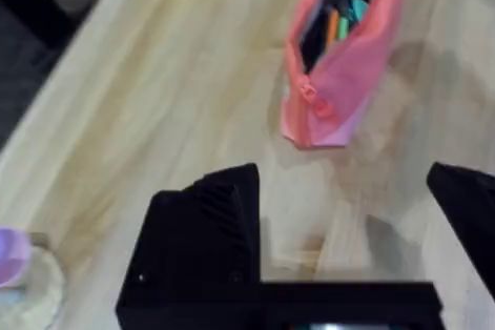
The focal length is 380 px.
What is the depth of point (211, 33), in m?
0.510
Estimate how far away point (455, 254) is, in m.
0.371
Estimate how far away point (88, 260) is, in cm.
41.0
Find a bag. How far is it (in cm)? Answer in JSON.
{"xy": [334, 79], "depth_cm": 37.1}
